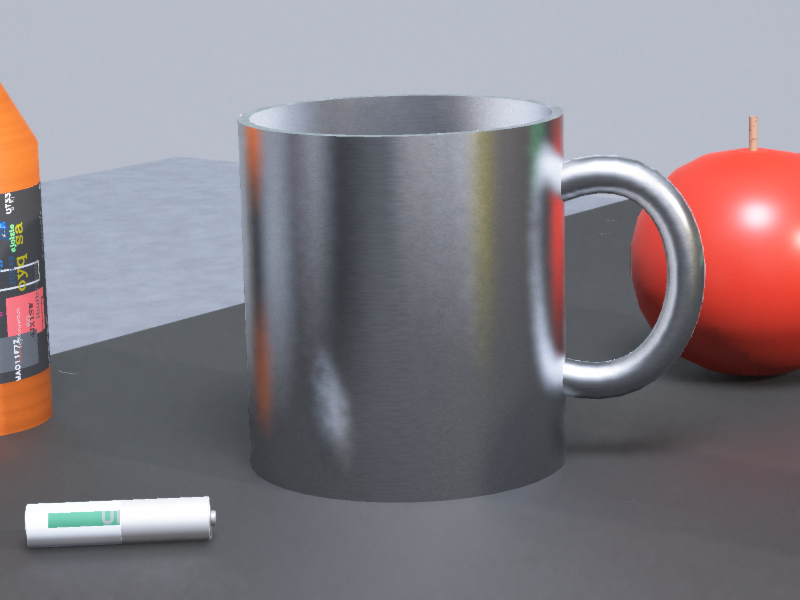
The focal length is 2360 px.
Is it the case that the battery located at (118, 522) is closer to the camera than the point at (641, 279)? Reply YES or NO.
YES.
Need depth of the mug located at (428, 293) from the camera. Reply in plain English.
Around 0.585 m.
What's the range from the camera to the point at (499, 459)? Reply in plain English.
The camera is 0.600 m from the point at (499, 459).
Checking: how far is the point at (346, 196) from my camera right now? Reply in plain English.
It's 0.581 m away.
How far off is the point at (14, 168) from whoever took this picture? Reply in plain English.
The depth is 0.660 m.
